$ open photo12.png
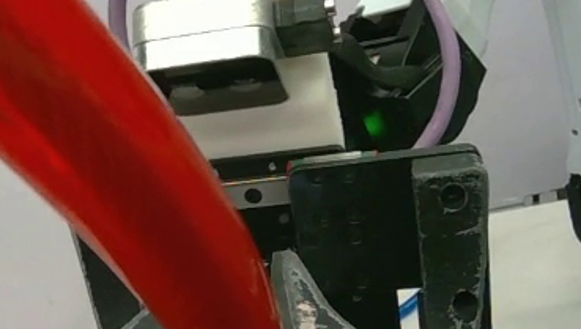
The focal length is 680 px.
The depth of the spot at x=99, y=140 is 6.4 cm.
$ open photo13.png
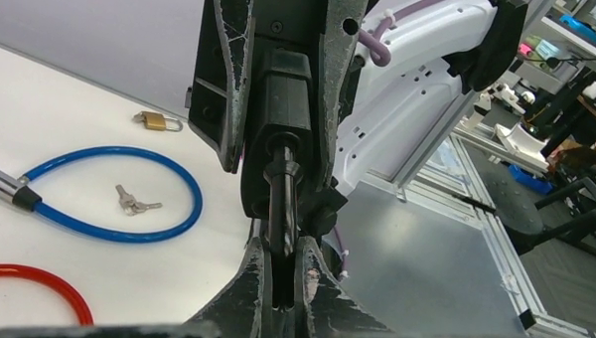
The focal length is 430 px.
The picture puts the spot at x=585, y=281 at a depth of 281.9 cm.
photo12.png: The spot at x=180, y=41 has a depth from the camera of 19.4 cm.
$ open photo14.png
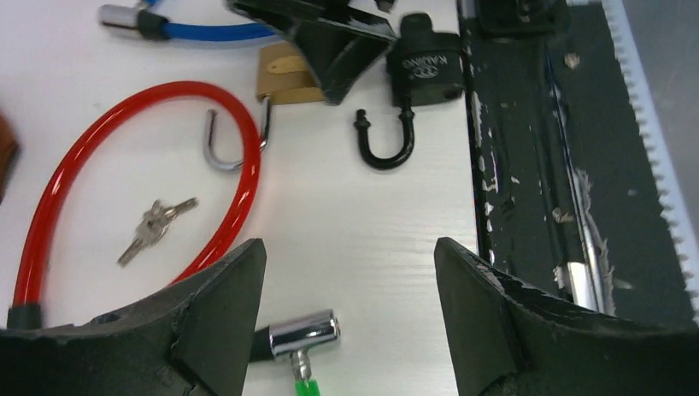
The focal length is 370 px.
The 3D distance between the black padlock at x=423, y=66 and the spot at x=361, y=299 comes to 17.1 cm.
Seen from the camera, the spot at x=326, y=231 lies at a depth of 25.7 cm.
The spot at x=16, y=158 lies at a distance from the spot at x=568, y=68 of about 45.4 cm.
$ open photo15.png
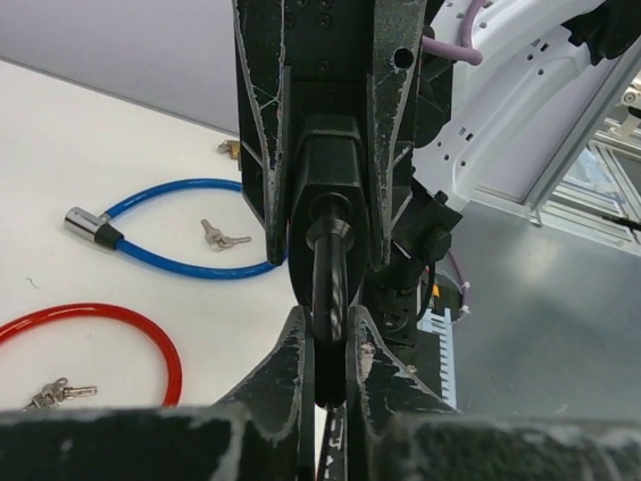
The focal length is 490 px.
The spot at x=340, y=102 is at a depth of 20.6 cm.
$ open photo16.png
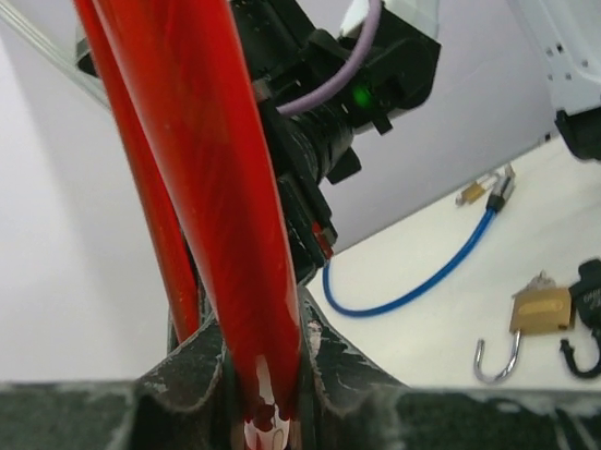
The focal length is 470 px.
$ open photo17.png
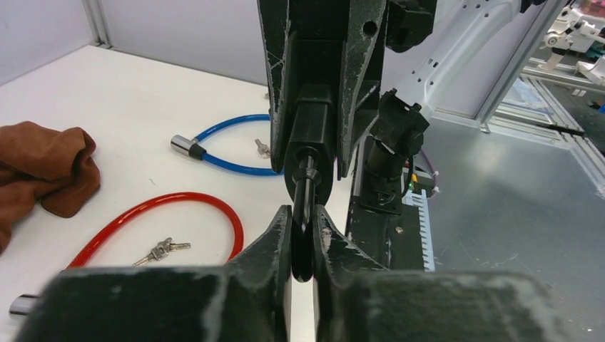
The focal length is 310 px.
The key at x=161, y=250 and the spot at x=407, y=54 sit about 64.5 cm from each other.
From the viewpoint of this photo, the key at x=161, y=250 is 39.1 cm away.
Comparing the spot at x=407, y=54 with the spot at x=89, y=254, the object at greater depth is the spot at x=407, y=54.
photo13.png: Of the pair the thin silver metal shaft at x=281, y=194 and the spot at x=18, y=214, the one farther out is the spot at x=18, y=214.
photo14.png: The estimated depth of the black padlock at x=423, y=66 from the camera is 26.9 cm.
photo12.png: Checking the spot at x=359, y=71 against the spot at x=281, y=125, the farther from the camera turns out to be the spot at x=359, y=71.
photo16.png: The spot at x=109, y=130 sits 103.2 cm from the camera.
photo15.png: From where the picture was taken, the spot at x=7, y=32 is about 80.8 cm away.
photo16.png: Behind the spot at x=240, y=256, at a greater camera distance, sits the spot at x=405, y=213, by 93.8 cm.
